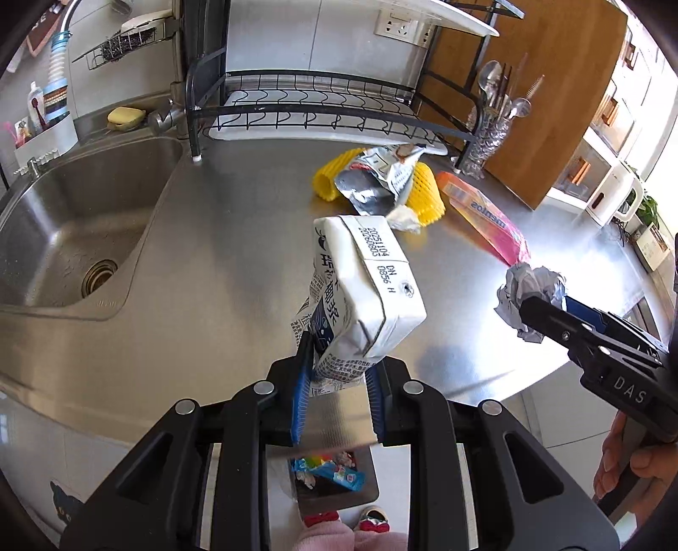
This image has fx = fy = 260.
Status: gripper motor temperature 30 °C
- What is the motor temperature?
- The gripper motor temperature is 30 °C.
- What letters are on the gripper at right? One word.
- DAS
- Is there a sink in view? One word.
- Yes
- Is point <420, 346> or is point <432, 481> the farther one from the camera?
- It would be point <420, 346>.
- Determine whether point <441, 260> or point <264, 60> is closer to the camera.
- Point <441, 260> is in front.
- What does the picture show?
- A gripper holds a crumpled white printed package over a steel kitchen counter with a sink, a black rack and some wrappers, while a second gripper at right holds a crumpled silvery piece.
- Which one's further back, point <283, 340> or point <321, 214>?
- I'd go with point <321, 214>.
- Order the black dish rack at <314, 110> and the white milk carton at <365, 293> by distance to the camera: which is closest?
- The white milk carton, it seems.
